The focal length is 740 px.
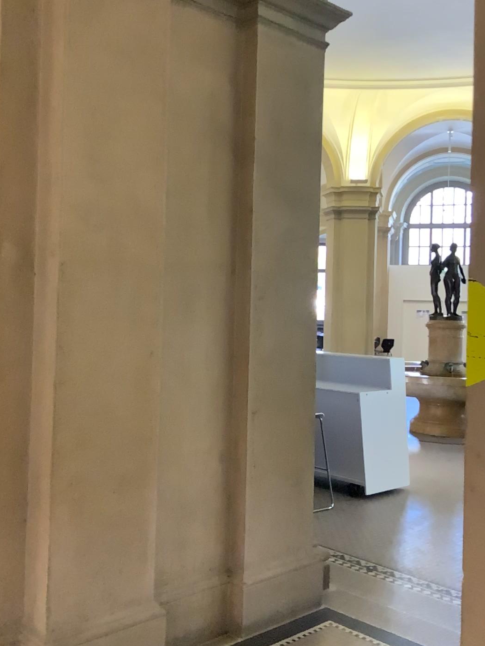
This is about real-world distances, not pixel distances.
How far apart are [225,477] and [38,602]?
3.62 feet

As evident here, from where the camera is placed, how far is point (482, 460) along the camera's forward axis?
1.45 m

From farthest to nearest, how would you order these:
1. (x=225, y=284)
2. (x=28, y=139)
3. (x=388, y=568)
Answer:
(x=388, y=568) → (x=225, y=284) → (x=28, y=139)

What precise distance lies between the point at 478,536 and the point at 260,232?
2.46 meters

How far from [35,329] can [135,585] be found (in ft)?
3.85

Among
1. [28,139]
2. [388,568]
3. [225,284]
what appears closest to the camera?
[28,139]

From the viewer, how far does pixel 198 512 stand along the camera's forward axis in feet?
11.7

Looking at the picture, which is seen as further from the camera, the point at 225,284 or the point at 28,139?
the point at 225,284

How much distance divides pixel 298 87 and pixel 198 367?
154 centimetres

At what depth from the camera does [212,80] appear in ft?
11.8

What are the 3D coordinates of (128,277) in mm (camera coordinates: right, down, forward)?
(-483, -194, 3123)

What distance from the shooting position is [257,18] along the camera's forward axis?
367cm

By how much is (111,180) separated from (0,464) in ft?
4.07

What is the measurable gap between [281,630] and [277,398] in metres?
1.13

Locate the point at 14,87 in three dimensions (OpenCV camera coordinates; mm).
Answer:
(-921, -953, 2923)

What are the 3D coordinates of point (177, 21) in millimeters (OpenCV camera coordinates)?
(-302, -1403, 3369)

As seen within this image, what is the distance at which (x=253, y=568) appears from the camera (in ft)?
12.3

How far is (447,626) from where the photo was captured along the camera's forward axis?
3.76m

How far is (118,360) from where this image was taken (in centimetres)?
308

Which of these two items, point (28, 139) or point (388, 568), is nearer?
point (28, 139)

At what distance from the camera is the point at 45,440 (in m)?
2.96

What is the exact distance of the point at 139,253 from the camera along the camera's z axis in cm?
317
